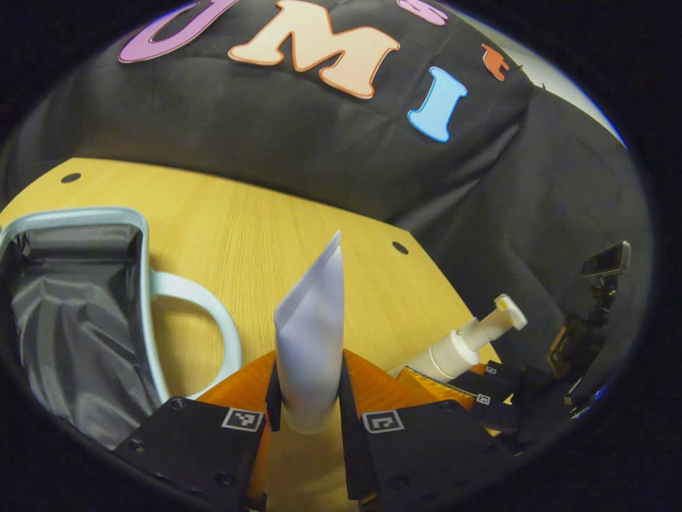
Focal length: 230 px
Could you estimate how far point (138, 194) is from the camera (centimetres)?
27.7
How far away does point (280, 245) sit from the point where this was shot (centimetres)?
36.5
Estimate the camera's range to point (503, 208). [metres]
0.610
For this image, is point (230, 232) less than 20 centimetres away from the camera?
Nope
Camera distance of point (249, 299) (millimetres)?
246
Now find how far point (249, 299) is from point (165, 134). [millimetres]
460
